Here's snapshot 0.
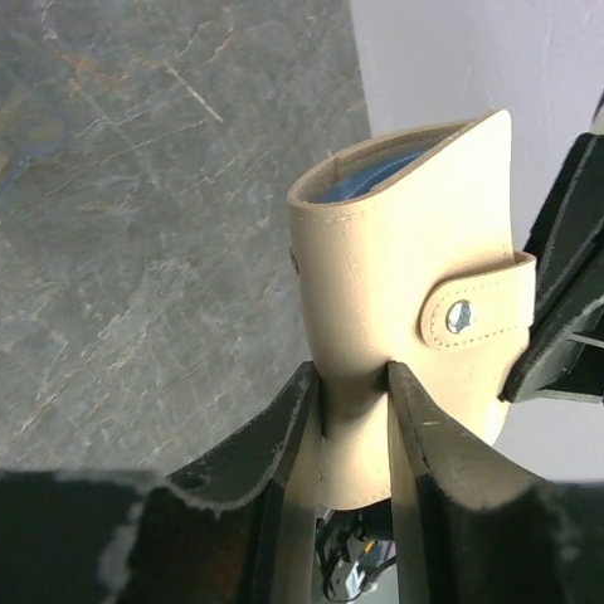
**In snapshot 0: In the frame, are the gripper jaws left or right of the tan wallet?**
Left

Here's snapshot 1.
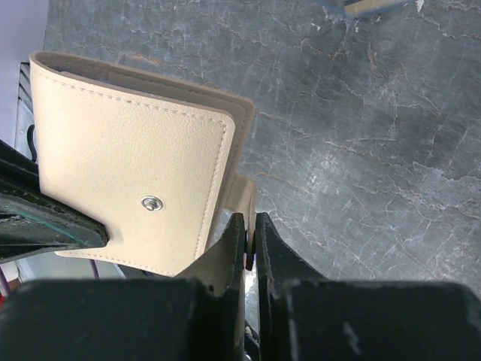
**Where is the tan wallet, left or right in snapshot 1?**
Left

